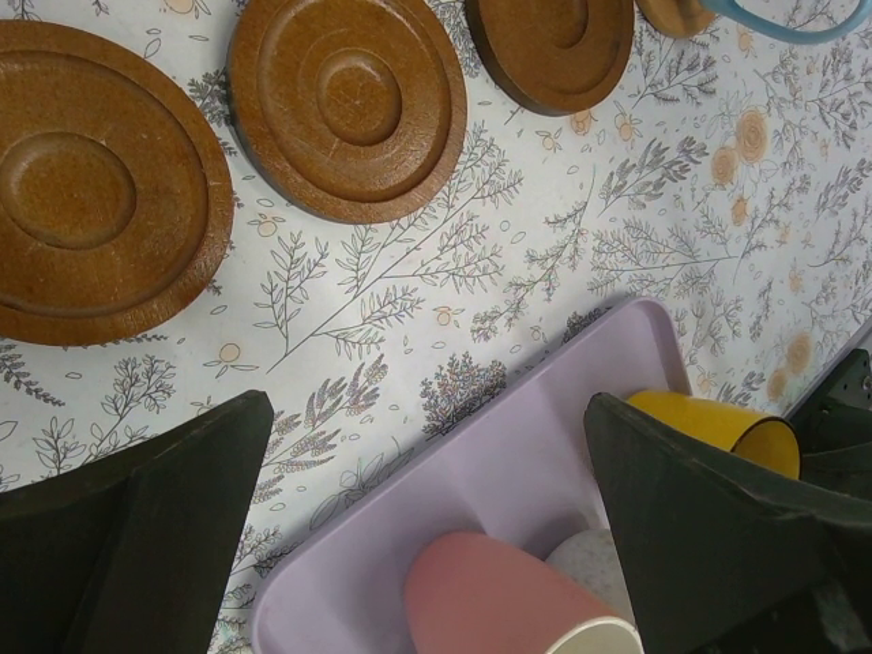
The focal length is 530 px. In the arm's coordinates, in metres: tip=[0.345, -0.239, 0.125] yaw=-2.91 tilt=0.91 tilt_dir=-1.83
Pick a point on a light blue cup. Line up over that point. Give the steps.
Light blue cup: pixel (788, 34)
Spot straight below the gripper: (304, 352)
Gap right in the picture ≈ 0.250 m
Gap up in the picture ≈ 0.168 m
Picture right, in the arm's axes = (cos(yaw), sin(yaw)) = (cos(-2.91), sin(-2.91)) = (-0.973, -0.230)
Picture up, in the arm's axes = (-sin(yaw), cos(yaw)) = (0.230, -0.973)
Move = gap right × picture right + gap up × picture up = 0.250 × (-0.973, -0.230) + 0.168 × (0.230, -0.973) = (-0.205, -0.221) m
New position = tip + move = (0.345, -0.239) + (-0.205, -0.221) = (0.140, -0.460) m
Length of the move = √((-0.205)² + (-0.221)²) = 0.301 m
Lined up already (within 0.02 m)? 0.301 ≥ 0.02, so no
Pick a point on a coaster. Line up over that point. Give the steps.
Coaster: pixel (116, 194)
Spot straight below the gripper: (304, 352)
Gap right in the picture ≈ -0.072 m
Gap up in the picture ≈ 0.065 m
Picture right, in the arm's axes = (cos(yaw), sin(yaw)) = (cos(-2.91), sin(-2.91)) = (-0.973, -0.230)
Picture up, in the arm's axes = (-sin(yaw), cos(yaw)) = (0.230, -0.973)
Move = gap right × picture right + gap up × picture up = -0.072 × (-0.973, -0.230) + 0.065 × (0.230, -0.973) = (0.085, -0.047) m
New position = tip + move = (0.345, -0.239) + (0.085, -0.047) = (0.430, -0.286) m
Length of the move = √(0.085² + (-0.047)²) = 0.097 m
Lined up already (within 0.02 m)? 0.097 ≥ 0.02, so no
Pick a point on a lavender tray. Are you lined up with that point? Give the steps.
Lavender tray: pixel (510, 477)
Spot straight below the gripper: (304, 352)
Gap right in the picture ≈ 0.120 m
Gap up in the picture ≈ -0.084 m
Picture right, in the arm's axes = (cos(yaw), sin(yaw)) = (cos(-2.91), sin(-2.91)) = (-0.973, -0.230)
Picture up, in the arm's axes = (-sin(yaw), cos(yaw)) = (0.230, -0.973)
Move = gap right × picture right + gap up × picture up = 0.120 × (-0.973, -0.230) + (-0.084) × (0.230, -0.973) = (-0.136, 0.054) m
New position = tip + move = (0.345, -0.239) + (-0.136, 0.054) = (0.209, -0.185) m
Length of the move = √((-0.136)² + 0.054²) = 0.146 m
Lined up (within 0.02 m)? 0.146 ≥ 0.02, so no
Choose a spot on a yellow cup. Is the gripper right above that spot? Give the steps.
Yellow cup: pixel (758, 436)
Spot straight below the gripper: (304, 352)
Gap right in the picture ≈ 0.243 m
Gap up in the picture ≈ -0.058 m
Picture right, in the arm's axes = (cos(yaw), sin(yaw)) = (cos(-2.91), sin(-2.91)) = (-0.973, -0.230)
Picture up, in the arm's axes = (-sin(yaw), cos(yaw)) = (0.230, -0.973)
Move = gap right × picture right + gap up × picture up = 0.243 × (-0.973, -0.230) + (-0.058) × (0.230, -0.973) = (-0.250, 0.001) m
New position = tip + move = (0.345, -0.239) + (-0.250, 0.001) = (0.095, -0.238) m
Length of the move = √((-0.250)² + 0.001²) = 0.250 m
Lined up (within 0.02 m)? 0.250 ≥ 0.02, so no
